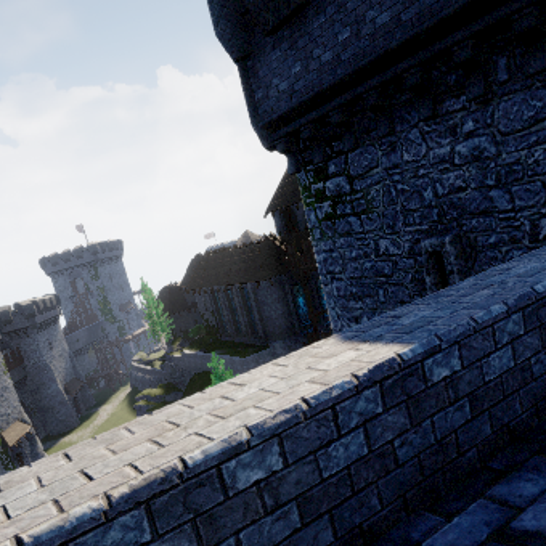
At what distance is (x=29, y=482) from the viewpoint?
96.8 inches

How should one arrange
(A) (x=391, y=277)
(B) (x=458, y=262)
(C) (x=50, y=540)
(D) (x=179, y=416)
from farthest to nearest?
(A) (x=391, y=277) > (B) (x=458, y=262) > (D) (x=179, y=416) > (C) (x=50, y=540)

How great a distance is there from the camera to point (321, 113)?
11600 mm

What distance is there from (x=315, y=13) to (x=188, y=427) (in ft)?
33.5

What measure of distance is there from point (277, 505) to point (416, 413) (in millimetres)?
1127

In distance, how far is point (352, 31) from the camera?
10.4 metres

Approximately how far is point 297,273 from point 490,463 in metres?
44.7

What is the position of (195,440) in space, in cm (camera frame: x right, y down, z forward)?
(-40, 86, 249)

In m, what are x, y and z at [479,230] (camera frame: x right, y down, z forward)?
(3.69, -0.68, 9.68)

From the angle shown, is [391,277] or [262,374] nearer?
[262,374]

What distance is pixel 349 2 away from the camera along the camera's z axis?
10318 mm

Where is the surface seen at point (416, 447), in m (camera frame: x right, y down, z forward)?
(0.90, 1.11, 3.16)

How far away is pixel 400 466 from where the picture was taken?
3067 mm

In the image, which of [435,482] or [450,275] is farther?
[450,275]

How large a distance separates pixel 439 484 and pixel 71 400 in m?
72.8

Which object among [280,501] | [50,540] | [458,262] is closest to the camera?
[50,540]

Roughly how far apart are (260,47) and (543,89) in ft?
21.2

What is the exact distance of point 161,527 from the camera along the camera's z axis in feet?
7.19

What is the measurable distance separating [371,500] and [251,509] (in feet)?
2.78

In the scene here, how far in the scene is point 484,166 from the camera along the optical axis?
9.37m

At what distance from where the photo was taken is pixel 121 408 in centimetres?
6753

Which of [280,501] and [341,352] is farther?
[341,352]

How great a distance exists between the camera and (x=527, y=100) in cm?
860
